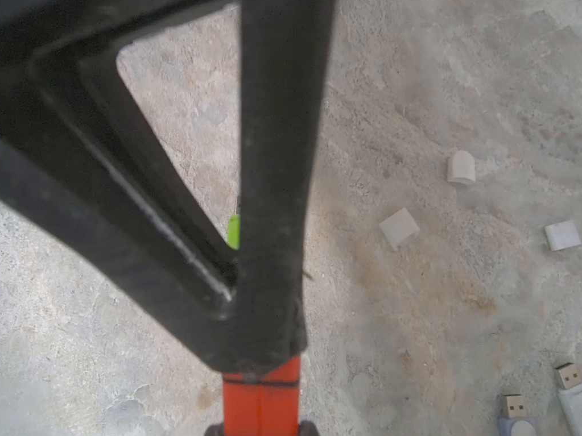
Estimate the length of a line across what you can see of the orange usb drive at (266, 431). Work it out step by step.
Actual span ~ 1.6 cm
Endpoints: (223, 430), (298, 432)
Apparent span = sqrt((298 - 223)**2 + (432 - 430)**2) = 75 px
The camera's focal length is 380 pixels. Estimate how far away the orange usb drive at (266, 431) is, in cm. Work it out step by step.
Depth = focal length * actual span / apparent span = 380 * 1.6 / 75 = 8.1 cm
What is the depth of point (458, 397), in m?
0.234
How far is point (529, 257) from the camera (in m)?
0.256
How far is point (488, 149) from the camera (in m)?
0.270
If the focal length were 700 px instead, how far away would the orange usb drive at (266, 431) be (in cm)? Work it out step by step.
Depth = focal length * actual span / apparent span = 700 * 1.6 / 75 = 14.9 cm
